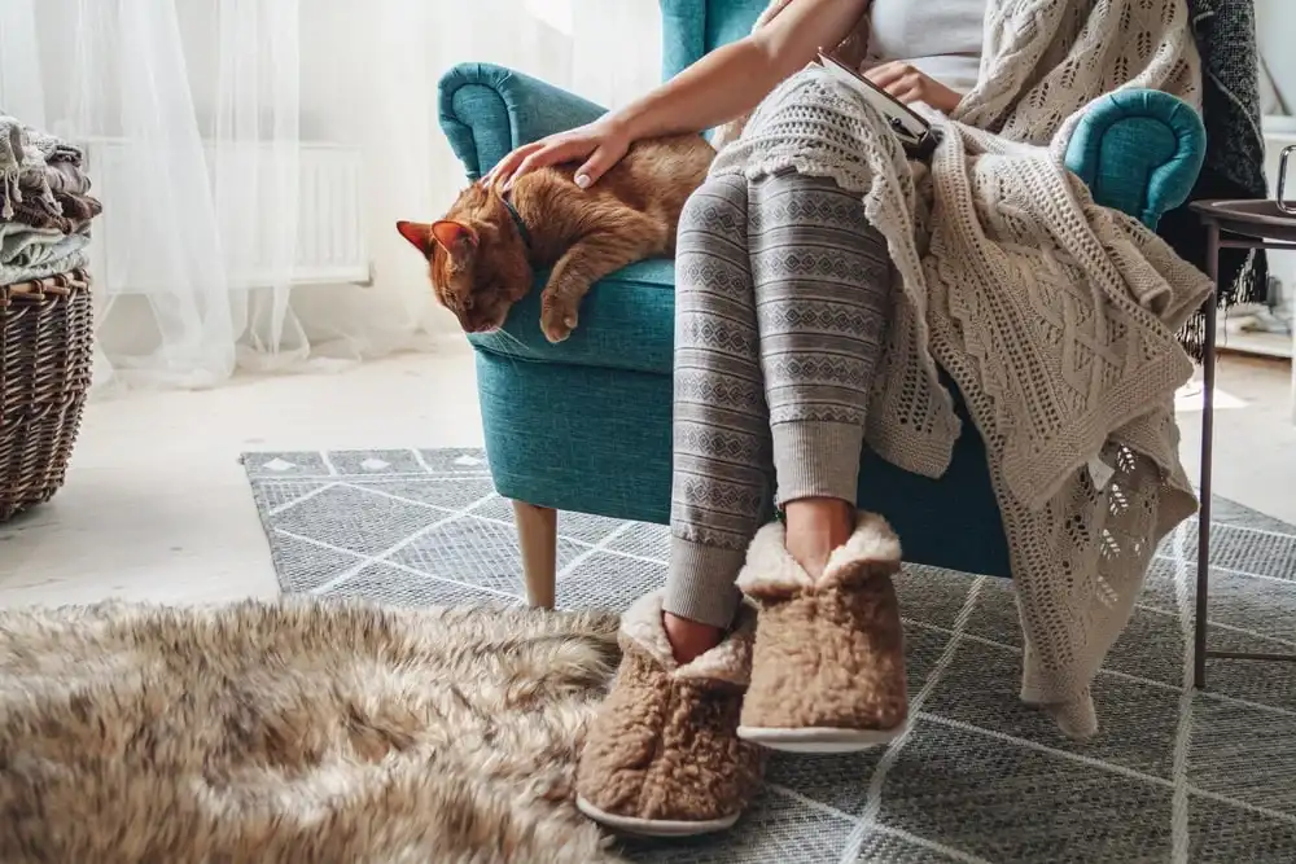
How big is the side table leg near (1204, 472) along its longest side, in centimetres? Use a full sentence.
The longest visible dimension of the side table leg near (1204, 472) is 43.8 centimetres.
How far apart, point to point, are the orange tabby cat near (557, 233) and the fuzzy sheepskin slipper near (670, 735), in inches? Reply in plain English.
Straight-line distance, the orange tabby cat near (557, 233) to the fuzzy sheepskin slipper near (670, 735): 22.7 inches.
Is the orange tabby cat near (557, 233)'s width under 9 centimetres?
No
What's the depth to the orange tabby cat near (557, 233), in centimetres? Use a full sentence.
The orange tabby cat near (557, 233) lies at roughly 192.5 centimetres from the camera.
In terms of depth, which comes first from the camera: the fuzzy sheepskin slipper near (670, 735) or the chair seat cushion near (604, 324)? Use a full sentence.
Of the fuzzy sheepskin slipper near (670, 735) and the chair seat cushion near (604, 324), the one in front from the camera's view is the fuzzy sheepskin slipper.
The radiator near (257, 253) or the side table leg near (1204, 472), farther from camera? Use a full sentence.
Between the side table leg near (1204, 472) and the radiator near (257, 253), the one that lies farther from the camera is the radiator.
